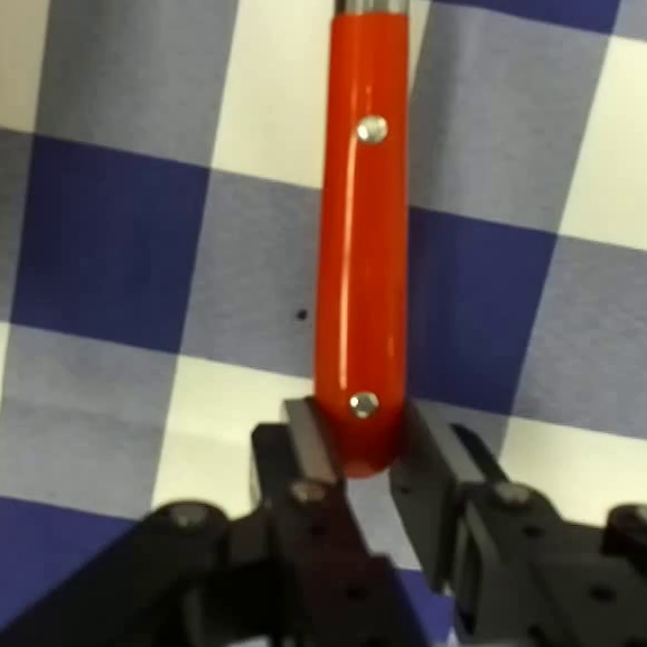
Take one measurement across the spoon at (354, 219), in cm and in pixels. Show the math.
Physical span ≈ 1.5 cm
Opposite edges: (322, 219), (408, 220)
Span in pixels = √((408 − 322)² + (220 − 219)²) = 86 px
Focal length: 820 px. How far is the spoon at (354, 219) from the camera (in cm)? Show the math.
Depth = focal length × physical span / span in pixels = 820 × 1.5 / 86 = 14.3 cm
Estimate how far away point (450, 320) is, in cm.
19.0
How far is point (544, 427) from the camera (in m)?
0.195
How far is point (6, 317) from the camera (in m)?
0.190
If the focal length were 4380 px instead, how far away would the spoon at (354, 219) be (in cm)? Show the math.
Depth = focal length × physical span / span in pixels = 4380 × 1.5 / 86 = 76.4 cm
